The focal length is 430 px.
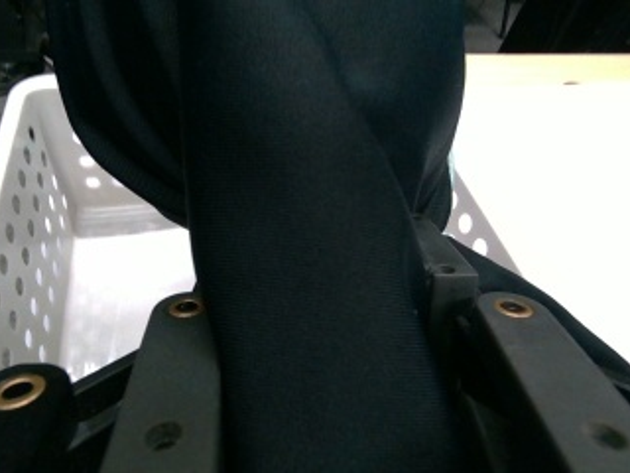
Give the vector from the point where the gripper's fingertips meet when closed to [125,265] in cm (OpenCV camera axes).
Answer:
(-11.3, 0.9, 12.5)

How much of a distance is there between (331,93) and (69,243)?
0.217 m

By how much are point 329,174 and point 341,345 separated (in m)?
0.027

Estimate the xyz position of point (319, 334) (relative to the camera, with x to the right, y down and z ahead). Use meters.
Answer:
(0.001, 0.015, 0.066)

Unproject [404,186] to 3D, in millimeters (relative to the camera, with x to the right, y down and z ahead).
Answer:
(19, -10, 90)

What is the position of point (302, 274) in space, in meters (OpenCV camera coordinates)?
(-0.002, 0.006, 0.067)

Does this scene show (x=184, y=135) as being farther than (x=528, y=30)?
No

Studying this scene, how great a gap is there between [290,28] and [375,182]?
0.028 m

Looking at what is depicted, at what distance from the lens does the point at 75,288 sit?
0.734 feet

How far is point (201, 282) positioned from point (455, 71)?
0.067 metres

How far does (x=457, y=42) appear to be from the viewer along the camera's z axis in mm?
88

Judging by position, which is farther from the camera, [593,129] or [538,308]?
[593,129]

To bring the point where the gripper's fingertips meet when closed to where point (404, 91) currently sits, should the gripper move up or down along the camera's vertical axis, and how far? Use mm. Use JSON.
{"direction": "up", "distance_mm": 35}

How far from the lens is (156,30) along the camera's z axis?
0.075 meters

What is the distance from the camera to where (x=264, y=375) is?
0.213 ft

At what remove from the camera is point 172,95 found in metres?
0.081

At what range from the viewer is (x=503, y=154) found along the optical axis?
368mm

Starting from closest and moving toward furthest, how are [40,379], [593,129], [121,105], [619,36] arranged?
[40,379]
[121,105]
[593,129]
[619,36]

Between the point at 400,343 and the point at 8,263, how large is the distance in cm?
15.7

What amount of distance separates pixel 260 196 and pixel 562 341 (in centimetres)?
5.3

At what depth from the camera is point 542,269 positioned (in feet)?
0.964

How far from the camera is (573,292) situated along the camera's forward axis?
0.938 feet

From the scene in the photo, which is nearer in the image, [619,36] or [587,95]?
[587,95]

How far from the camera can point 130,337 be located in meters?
0.213

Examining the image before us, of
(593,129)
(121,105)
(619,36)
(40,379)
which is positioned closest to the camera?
(40,379)

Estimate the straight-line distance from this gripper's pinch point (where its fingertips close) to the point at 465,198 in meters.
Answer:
0.119

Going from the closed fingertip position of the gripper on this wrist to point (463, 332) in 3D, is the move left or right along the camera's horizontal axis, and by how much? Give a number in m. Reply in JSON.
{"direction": "right", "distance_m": 0.022}
